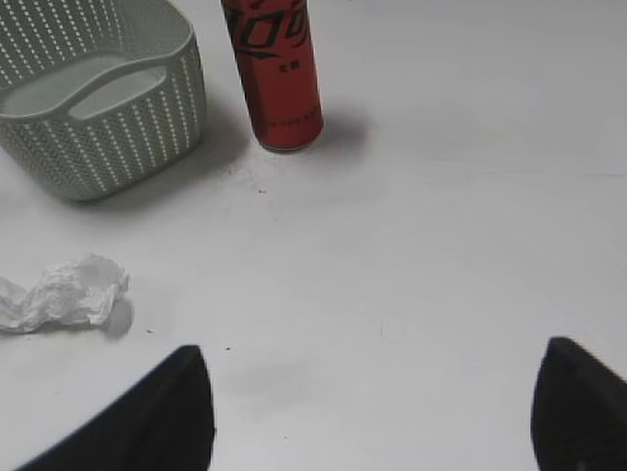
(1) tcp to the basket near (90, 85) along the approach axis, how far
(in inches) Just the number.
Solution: 11.7
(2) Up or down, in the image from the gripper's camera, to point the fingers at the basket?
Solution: up
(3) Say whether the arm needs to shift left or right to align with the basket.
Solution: left
